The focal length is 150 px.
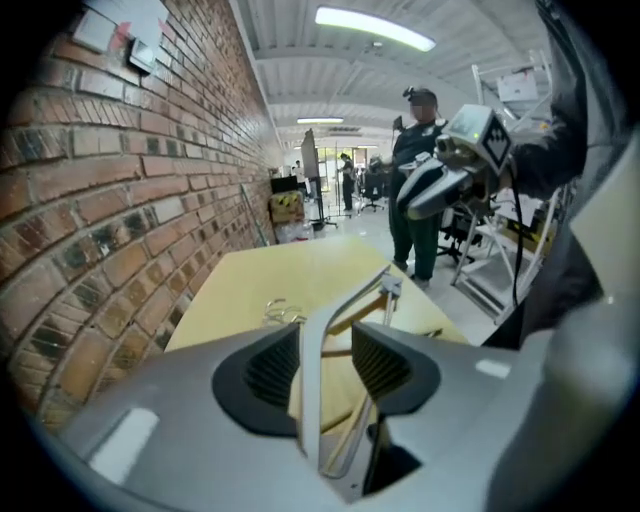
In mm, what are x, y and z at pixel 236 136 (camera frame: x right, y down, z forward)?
(-554, -746, 756)

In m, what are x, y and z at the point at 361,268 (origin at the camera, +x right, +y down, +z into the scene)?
(0.115, 0.050, 0.429)

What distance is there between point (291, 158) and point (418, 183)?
500.5 cm

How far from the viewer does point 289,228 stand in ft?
6.10

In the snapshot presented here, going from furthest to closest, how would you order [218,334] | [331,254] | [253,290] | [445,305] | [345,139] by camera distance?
[345,139]
[445,305]
[331,254]
[253,290]
[218,334]

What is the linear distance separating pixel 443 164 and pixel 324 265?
0.38 meters

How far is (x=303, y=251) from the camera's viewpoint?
1.825 feet

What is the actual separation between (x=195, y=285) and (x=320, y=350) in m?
0.41

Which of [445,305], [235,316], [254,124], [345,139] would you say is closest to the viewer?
[235,316]

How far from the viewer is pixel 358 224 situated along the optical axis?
9.733ft

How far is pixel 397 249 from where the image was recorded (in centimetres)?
127.6

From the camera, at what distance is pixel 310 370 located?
0.17 metres

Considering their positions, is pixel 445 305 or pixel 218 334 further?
pixel 445 305

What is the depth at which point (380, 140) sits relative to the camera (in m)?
3.93

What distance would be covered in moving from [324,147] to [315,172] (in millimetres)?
2580

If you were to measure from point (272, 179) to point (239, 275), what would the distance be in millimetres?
1963

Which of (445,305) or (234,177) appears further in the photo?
(445,305)

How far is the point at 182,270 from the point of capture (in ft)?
1.04

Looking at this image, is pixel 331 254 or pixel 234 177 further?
pixel 234 177

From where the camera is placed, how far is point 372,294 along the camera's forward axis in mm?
310

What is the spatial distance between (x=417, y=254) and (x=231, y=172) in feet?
4.59

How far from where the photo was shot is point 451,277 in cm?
128.3

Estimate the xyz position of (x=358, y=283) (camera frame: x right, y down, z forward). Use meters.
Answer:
(0.092, 0.082, 0.369)
